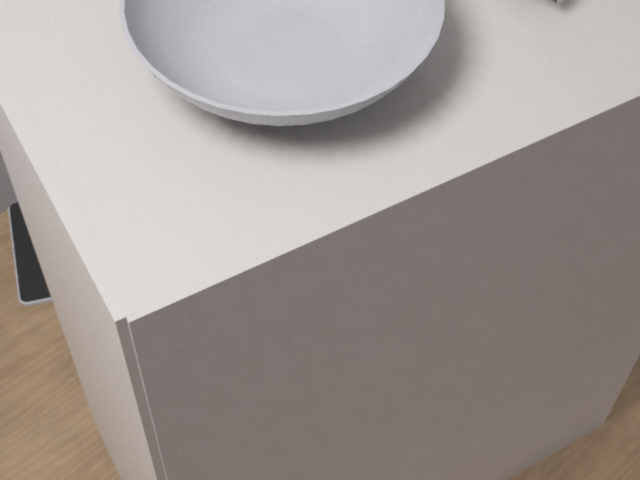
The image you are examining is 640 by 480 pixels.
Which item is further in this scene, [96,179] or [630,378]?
[630,378]

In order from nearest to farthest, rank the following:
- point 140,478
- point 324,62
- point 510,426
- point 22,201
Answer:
point 324,62, point 22,201, point 140,478, point 510,426

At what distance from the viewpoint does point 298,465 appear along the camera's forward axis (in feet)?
2.577

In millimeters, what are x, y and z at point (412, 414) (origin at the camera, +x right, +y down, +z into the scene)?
(73, 138, 829)

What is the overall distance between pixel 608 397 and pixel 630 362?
0.066m

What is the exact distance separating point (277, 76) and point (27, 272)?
70.8 cm

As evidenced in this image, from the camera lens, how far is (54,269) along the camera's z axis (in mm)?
762

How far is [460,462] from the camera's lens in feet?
3.226

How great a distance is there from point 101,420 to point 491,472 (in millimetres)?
393

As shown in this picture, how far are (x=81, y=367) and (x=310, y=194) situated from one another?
0.442 m

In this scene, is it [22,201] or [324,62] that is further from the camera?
[22,201]

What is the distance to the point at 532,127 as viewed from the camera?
61.6 centimetres

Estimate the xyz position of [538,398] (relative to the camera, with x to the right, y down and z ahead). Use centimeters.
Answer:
(20.1, 14.6, 96.2)

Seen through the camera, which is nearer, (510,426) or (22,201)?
(22,201)

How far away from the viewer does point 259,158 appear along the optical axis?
0.598 meters

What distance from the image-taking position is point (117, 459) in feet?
3.340

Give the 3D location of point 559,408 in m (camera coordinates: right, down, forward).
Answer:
(0.233, 0.164, 1.018)

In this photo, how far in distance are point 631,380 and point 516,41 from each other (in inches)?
25.08

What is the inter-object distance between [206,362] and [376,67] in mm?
202

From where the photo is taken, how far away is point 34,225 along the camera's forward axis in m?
0.766

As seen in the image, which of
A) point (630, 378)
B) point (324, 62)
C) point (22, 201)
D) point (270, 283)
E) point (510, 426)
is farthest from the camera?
point (630, 378)

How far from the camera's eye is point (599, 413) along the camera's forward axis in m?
1.105

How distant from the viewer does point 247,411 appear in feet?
2.214
